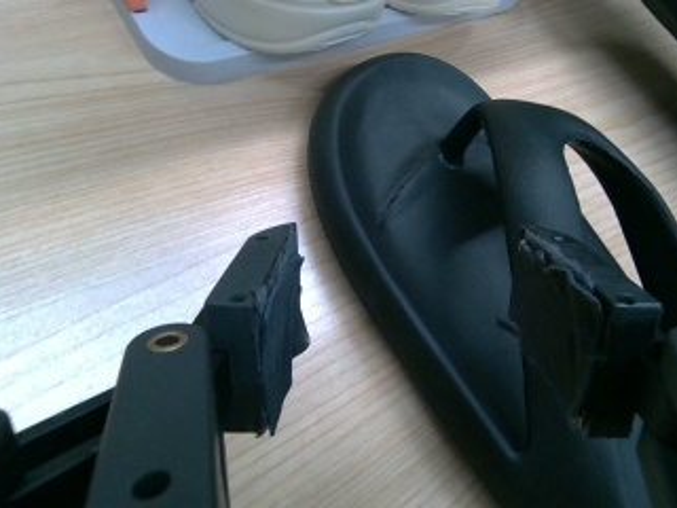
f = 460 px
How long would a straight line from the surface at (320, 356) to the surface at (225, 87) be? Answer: Between the surface at (320, 356) and the surface at (225, 87), the distance is 12.1 centimetres.
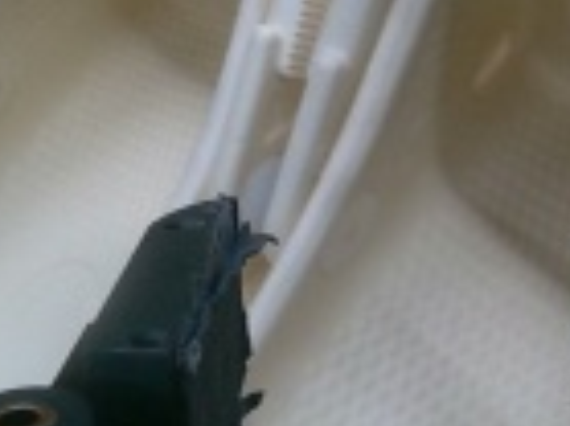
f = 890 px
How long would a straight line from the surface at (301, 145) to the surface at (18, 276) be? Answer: Between the surface at (301, 145) and the surface at (18, 276), the distance is 10.0 centimetres.
